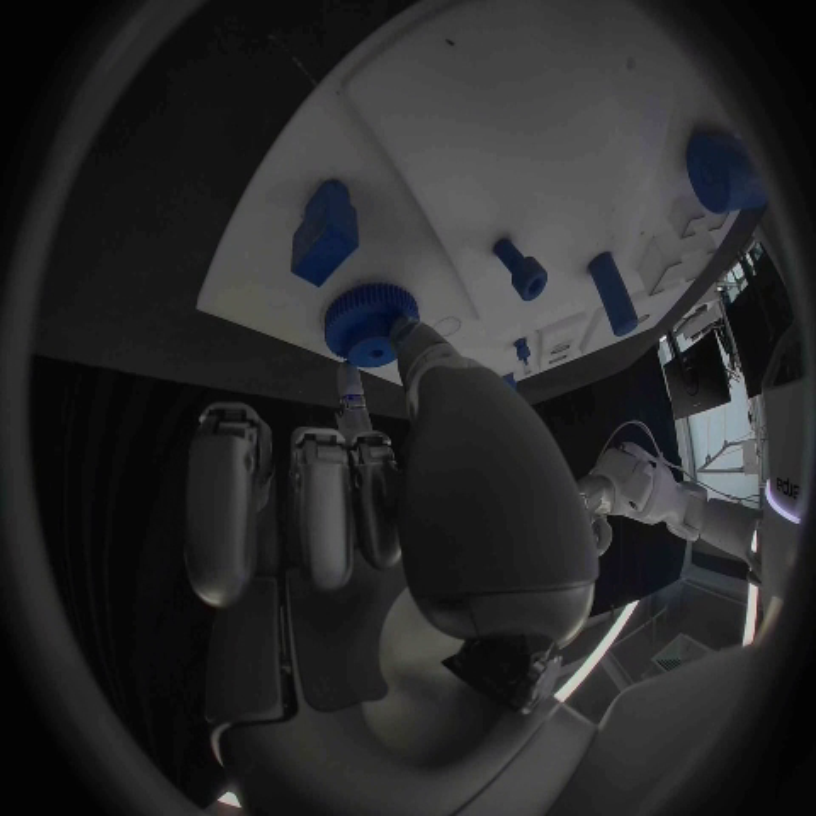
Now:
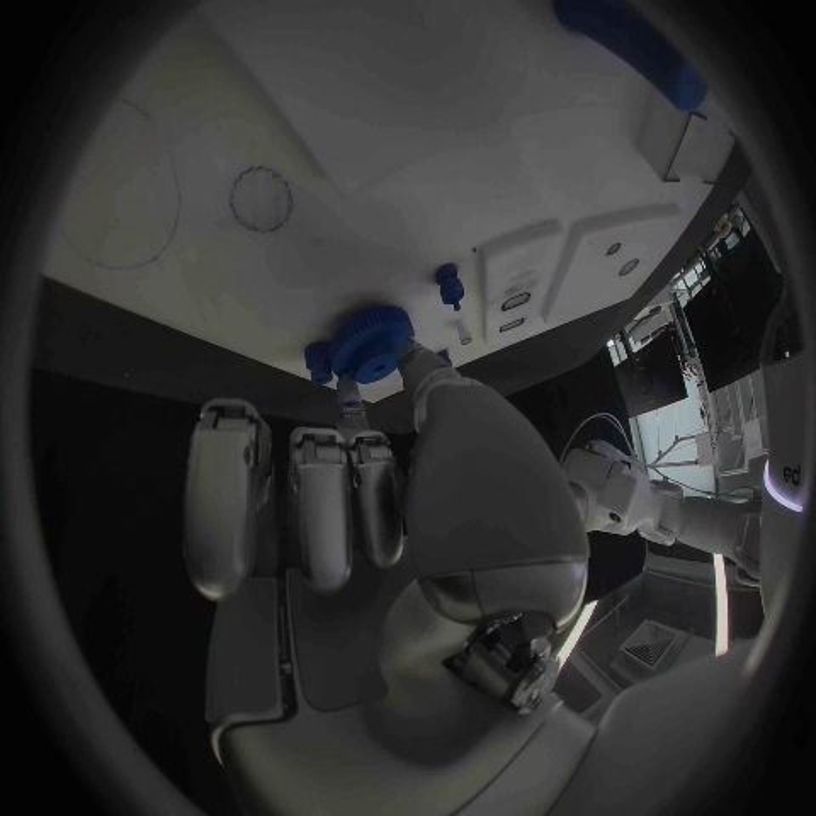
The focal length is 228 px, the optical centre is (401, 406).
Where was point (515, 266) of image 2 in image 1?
[560, 336]
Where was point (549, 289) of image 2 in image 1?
[583, 337]
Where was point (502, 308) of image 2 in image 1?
[551, 353]
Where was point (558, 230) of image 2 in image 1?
[586, 316]
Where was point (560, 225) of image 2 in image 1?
[587, 312]
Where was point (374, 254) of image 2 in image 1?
[487, 339]
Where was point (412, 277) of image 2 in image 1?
[502, 345]
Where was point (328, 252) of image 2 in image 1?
[466, 340]
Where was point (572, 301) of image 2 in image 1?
[600, 340]
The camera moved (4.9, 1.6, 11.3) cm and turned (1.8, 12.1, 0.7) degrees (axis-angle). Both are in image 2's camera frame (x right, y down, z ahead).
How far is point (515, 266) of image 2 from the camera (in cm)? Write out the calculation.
In image 1: (560, 336)
Lens distortion: too large to triangulate
Depth ≈ 12.1 cm
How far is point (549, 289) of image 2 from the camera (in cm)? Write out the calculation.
In image 1: (583, 337)
Lens distortion: too large to triangulate
Depth ≈ 16.1 cm
